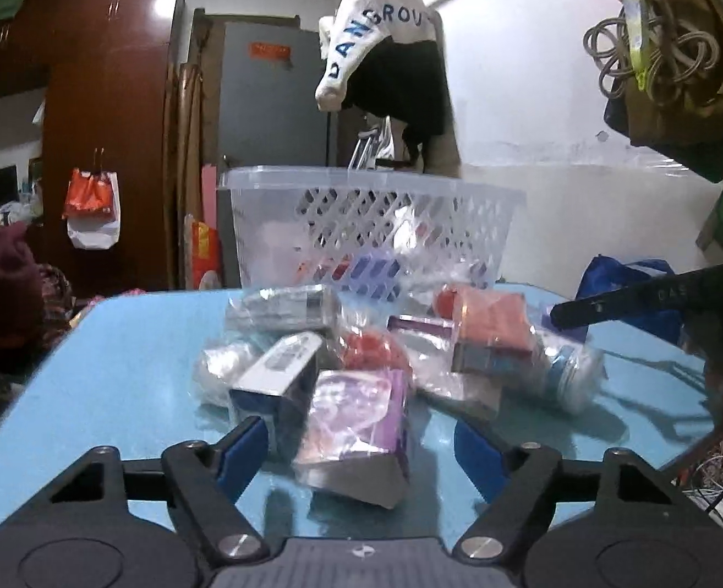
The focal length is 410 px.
(1) I want the one farther from the camera, the surface at [199, 16] or the surface at [687, 184]. Reply in plain English.
Solution: The surface at [199, 16] is farther.
(2) Determine whether the surface at [422, 45] or the surface at [280, 48] is closer to the camera. Reply in plain English.
Solution: That would be the surface at [422, 45].
(3) How far from the camera would you say the surface at [618, 555] is in m? Reply in plain English.
Solution: Estimated at 0.05 meters.
(4) Which object lies further away from the lens, the surface at [219, 82] or the surface at [259, 195]? Reply in plain English.
Solution: That's the surface at [219, 82].
